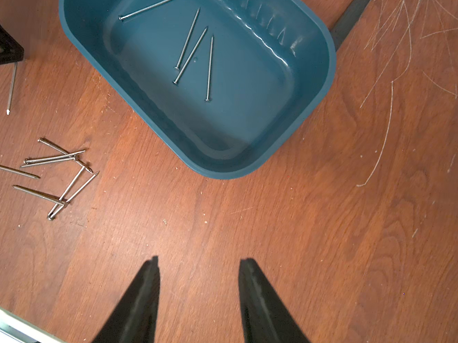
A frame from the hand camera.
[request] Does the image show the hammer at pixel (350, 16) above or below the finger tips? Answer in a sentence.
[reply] The hammer at pixel (350, 16) appears above the finger tips in the image.
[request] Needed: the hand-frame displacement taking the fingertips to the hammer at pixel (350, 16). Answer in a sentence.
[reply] To bring the fingertips to the hammer at pixel (350, 16), the gripper must move 15.6 cm right, 9.2 cm up and 21.8 cm forward.
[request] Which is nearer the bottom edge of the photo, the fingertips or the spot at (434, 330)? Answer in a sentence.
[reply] The spot at (434, 330) is nearer the bottom of the photo than the fingertips.
